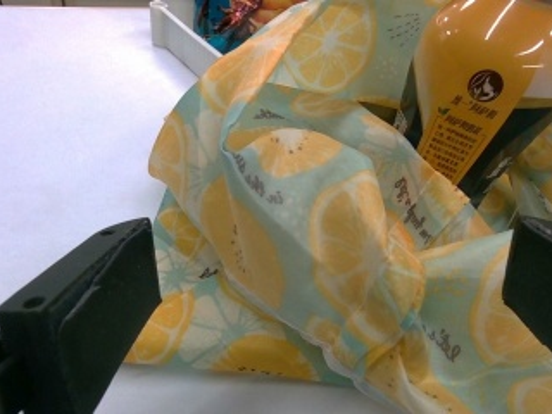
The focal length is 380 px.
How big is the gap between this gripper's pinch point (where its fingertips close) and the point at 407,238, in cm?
4.5

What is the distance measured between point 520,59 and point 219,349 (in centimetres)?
14.6

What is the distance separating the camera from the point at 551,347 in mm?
75

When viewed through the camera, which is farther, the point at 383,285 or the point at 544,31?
the point at 544,31

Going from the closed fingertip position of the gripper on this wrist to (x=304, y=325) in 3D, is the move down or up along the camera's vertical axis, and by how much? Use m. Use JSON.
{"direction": "down", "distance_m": 0.027}

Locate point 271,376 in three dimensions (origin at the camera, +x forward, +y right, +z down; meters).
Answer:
(0.155, -0.002, 0.071)

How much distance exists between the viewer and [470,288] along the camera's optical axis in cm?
10.4

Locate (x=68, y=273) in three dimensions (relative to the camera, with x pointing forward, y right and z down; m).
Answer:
(0.068, -0.037, 0.012)

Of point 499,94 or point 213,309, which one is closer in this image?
point 499,94

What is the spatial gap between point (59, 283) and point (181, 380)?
0.102 metres

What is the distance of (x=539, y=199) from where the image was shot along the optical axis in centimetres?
22.3

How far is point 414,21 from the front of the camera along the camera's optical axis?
16.0 centimetres

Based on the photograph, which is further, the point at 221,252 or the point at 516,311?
the point at 221,252

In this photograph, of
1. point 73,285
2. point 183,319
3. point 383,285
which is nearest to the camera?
point 73,285

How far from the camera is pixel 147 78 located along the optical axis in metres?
0.317

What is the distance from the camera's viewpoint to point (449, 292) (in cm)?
10.5

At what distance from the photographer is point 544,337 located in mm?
76

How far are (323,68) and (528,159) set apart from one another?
0.150 meters

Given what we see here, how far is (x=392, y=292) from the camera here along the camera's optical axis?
9.2 cm

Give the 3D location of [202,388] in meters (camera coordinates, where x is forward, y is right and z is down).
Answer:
(0.148, -0.029, 0.072)

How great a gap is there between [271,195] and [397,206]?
0.071 meters

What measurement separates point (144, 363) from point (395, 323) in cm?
10.2

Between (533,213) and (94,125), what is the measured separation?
290 millimetres

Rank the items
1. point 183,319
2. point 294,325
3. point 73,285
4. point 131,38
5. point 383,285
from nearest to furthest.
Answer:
point 73,285
point 383,285
point 294,325
point 183,319
point 131,38

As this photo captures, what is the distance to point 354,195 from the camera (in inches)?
3.77

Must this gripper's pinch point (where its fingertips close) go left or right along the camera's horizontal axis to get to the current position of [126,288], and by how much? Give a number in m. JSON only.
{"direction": "left", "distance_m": 0.046}

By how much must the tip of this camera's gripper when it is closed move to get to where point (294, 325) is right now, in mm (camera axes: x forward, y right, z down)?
(0, -9, 28)
